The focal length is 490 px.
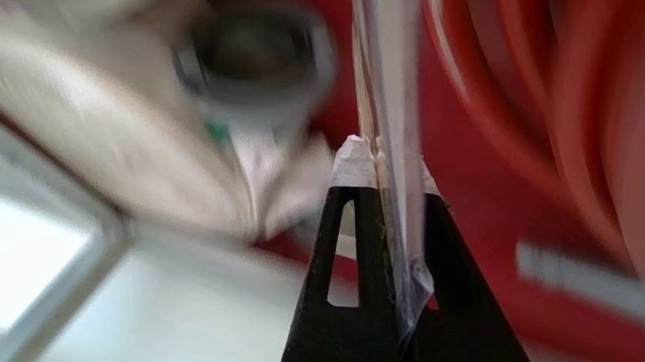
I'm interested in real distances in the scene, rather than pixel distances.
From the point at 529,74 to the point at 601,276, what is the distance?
232 millimetres

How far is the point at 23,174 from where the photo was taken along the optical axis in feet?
1.41

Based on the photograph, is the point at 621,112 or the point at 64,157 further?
the point at 64,157

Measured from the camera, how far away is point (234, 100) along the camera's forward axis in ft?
1.01

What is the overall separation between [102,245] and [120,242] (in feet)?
0.06

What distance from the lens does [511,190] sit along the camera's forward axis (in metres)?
0.45

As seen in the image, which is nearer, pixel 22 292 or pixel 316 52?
pixel 316 52

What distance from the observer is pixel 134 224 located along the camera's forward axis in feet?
1.73

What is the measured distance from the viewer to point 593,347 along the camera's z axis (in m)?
0.42

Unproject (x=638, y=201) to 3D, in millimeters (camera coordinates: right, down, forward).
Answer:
(111, 7, 169)

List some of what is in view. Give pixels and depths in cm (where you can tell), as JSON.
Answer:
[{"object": "inspection card", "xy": [390, 52]}, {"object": "fire hydrant cabinet", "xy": [532, 90], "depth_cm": 23.6}]

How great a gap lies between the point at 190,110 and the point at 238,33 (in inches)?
2.43

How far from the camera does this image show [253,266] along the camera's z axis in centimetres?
47.0

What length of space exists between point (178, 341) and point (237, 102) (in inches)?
11.04

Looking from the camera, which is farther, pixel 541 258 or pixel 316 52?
pixel 541 258

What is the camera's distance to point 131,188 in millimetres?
479

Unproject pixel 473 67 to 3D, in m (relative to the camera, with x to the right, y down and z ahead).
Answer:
(0.074, -0.056, 0.241)

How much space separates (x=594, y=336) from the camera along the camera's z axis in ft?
1.37
